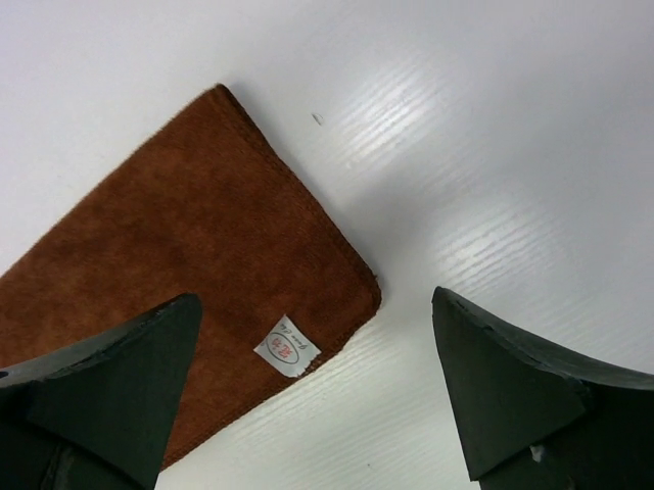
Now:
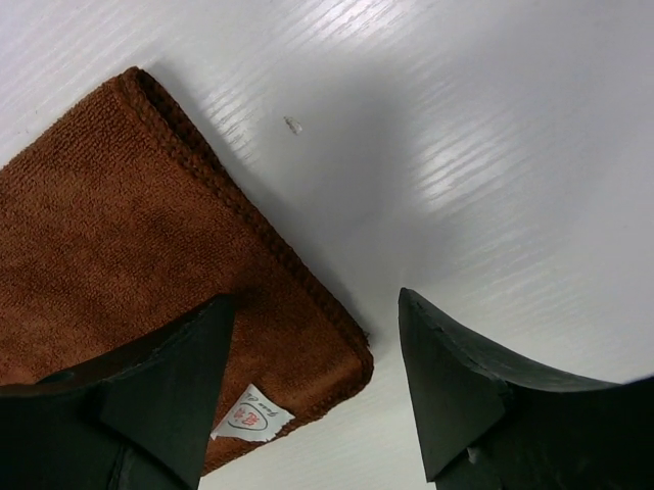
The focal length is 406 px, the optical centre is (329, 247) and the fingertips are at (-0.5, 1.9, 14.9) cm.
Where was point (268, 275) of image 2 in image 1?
[300, 221]
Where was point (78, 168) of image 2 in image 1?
[180, 146]
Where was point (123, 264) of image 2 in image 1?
[199, 220]
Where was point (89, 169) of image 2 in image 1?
[187, 147]
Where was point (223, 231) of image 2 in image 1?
[269, 188]
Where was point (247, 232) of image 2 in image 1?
[287, 188]
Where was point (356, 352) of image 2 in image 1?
[367, 286]
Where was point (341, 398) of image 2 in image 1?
[357, 326]
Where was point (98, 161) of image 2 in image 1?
[193, 140]
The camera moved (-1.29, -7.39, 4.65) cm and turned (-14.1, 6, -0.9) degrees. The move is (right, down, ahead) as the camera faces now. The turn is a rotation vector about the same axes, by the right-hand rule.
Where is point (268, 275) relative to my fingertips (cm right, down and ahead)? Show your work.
Match in image 1: (300, 221)
Lens distortion: small
Corrected for the turn = (300, 221) rotated by (14.1, -6, 0.9) degrees = (255, 115)
Parallax in y = 115 − 275 = -160 px
Pixels from centre = 115 − 247 = -132 px
Depth = (focal length × move down − pixels from centre × move ahead) ÷ parallax = (406 × (-7.39) − (-132) × 4.65) ÷ (-160) = (-3000.34 − (-613.8)) ÷ (-160) = -2386.54 ÷ (-160) = 14.9 cm
Right of the camera = (x − centre x) × depth ÷ focal length = (268 − 329) × 14.9 ÷ 406 = -2.2 cm
Down from the camera = (y − centre y) × depth ÷ focal length = (275 − 247) × 14.9 ÷ 406 = 1.0 cm
From the fingertips = (right, down, depth) − fingertips = (-2.2, 1.0, 14.9) − (-0.5, 1.9, 14.9) = (-1.7, -0.9, 0.0) cm
Between the fingers? maybe
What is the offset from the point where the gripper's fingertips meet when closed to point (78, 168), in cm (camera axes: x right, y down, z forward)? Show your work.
Match in image 1: (180, 146)
Lens distortion: small
Corrected for the turn = (180, 146) rotated by (14.1, -6, 0.9) degrees = (113, 19)
Parallax in y = 19 − 168 = -149 px
Pixels from centre = 19 − 247 = -228 px
Depth = (focal length × move down − pixels from centre × move ahead) ÷ parallax = (406 × (-7.39) − (-228) × 4.65) ÷ (-149) = (-3000.34 − (-1060.2)) ÷ (-149) = -1940.14 ÷ (-149) = 13.0 cm
Right of the camera ≈ -8.2 cm
Down from the camera ≈ -2.6 cm
From the fingertips = (right, down, depth) − fingertips = (-8.2, -2.6, 13.0) − (-0.5, 1.9, 14.9) = (-7.7, -4.5, -1.9) cm
Between the fingers? no
